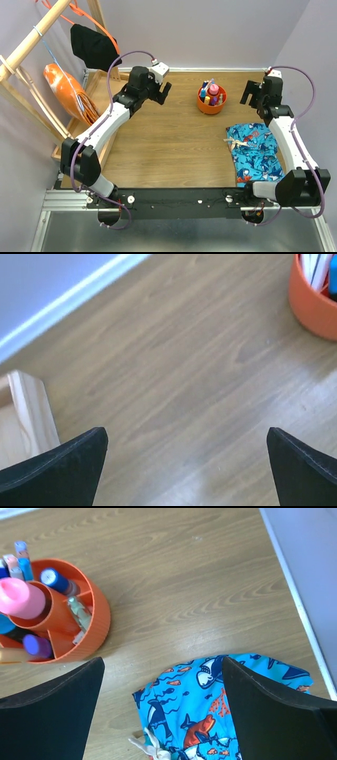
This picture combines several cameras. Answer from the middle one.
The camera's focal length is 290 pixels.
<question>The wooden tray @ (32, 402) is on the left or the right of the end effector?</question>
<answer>Left.</answer>
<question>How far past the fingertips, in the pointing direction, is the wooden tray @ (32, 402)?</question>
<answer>16.3 centimeters.</answer>
